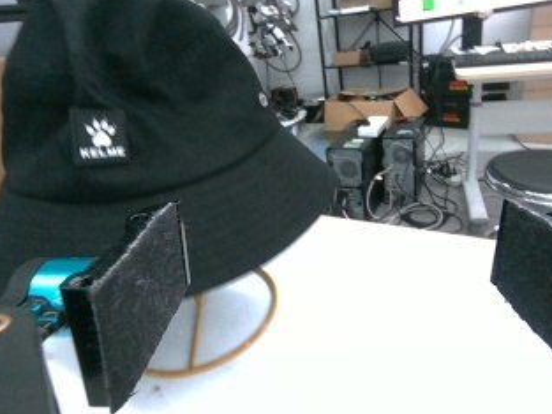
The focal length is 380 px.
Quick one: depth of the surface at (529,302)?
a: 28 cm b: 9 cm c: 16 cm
b
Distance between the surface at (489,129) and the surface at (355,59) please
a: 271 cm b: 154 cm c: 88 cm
b
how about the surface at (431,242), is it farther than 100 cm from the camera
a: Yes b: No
b
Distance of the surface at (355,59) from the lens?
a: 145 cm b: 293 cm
b
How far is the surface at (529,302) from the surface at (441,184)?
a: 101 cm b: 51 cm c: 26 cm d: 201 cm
d
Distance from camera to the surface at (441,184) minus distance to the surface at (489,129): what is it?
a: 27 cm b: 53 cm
a
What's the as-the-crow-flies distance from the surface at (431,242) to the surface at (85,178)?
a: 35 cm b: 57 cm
a
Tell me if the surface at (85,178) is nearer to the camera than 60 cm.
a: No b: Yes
b
